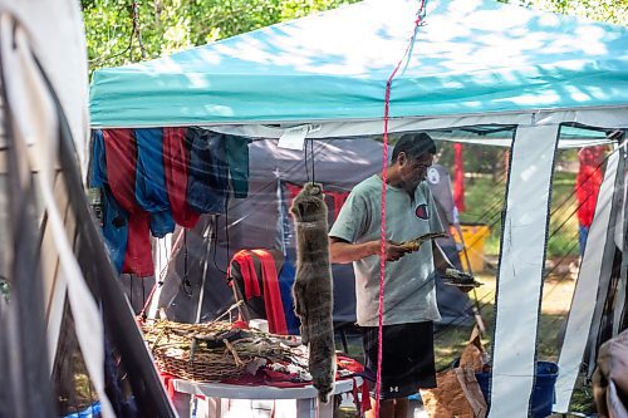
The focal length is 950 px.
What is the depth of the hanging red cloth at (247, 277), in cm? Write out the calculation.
Opposite edges: (238, 251), (257, 297)
Physical size: about 29.3 cm
Size in the image = sqrt((257 - 238)^2 + (297 - 251)^2) = 50 px
Depth = focal length * physical size / size in the image = 950 * 29.3 / 50 = 556.7 cm
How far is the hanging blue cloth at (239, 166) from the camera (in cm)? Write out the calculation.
Opposite edges: (237, 136), (237, 198)
Physical size: about 33.9 cm
Size in the image = 198 - 136 = 62 px
Depth = focal length * physical size / size in the image = 950 * 33.9 / 62 = 519.4 cm
